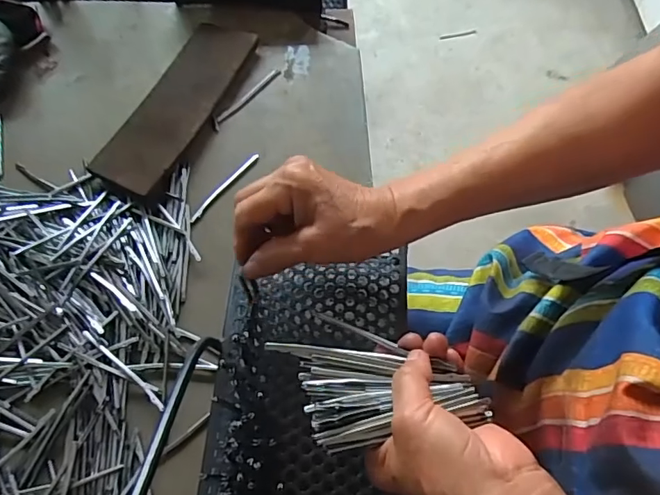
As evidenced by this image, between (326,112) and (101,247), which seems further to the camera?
(326,112)

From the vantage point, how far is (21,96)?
1.938 feet

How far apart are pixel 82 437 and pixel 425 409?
0.31 metres

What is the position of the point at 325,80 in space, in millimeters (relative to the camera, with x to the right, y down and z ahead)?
(-5, -202, 606)

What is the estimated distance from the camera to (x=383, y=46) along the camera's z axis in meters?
1.32

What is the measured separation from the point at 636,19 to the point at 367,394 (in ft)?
4.83

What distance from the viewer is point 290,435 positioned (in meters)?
0.37

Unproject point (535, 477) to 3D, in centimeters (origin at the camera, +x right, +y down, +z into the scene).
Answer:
(11.0, 12.3, 26.6)

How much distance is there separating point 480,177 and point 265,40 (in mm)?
404

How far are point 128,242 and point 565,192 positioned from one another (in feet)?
1.32

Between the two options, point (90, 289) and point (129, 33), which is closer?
point (90, 289)

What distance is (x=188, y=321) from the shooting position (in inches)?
19.02

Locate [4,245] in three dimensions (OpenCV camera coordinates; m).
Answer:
(-0.327, -0.002, 0.501)

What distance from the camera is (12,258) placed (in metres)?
0.49

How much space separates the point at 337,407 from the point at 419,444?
56 millimetres

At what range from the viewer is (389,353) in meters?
0.34

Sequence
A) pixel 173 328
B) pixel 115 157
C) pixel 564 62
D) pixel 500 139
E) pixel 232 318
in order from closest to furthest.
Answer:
1. pixel 500 139
2. pixel 232 318
3. pixel 173 328
4. pixel 115 157
5. pixel 564 62

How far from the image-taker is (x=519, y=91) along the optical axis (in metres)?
1.26

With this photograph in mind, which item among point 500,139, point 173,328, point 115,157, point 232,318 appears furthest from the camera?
point 115,157

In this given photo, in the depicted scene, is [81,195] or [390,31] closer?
[81,195]

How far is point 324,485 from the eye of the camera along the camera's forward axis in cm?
35.1

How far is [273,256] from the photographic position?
34.2 centimetres

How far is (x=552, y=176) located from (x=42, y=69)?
23.47 inches
